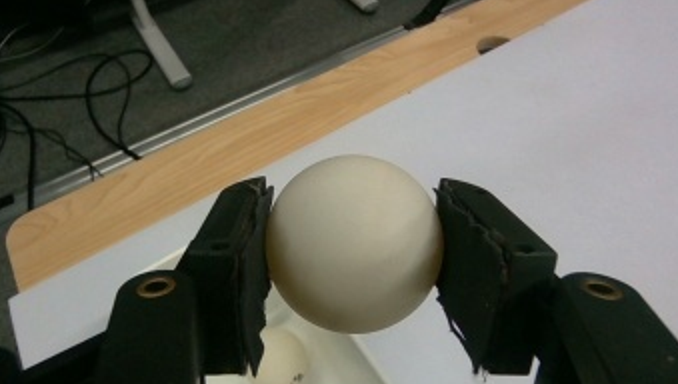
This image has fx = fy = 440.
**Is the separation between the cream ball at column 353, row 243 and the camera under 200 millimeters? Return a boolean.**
true

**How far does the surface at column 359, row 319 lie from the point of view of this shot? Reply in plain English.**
The camera depth at the surface at column 359, row 319 is 90 millimeters.

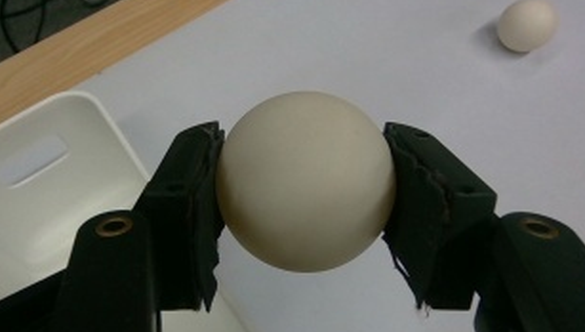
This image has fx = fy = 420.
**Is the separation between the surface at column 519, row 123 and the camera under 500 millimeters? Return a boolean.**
true

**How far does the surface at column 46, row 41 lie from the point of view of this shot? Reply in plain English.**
The camera depth at the surface at column 46, row 41 is 382 millimeters.

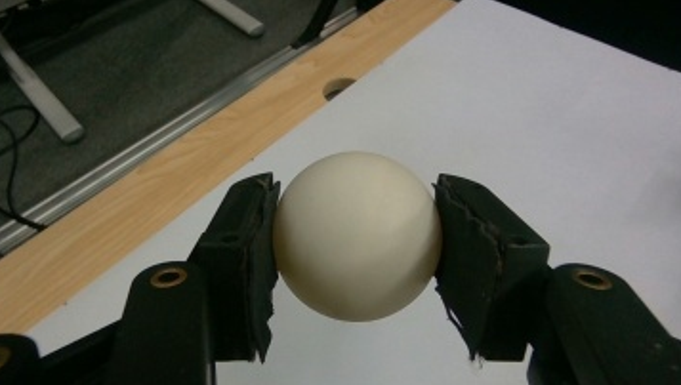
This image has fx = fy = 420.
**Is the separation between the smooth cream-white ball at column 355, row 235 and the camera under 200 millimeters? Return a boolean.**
true

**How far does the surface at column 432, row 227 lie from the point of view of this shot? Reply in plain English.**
The camera depth at the surface at column 432, row 227 is 93 millimeters.

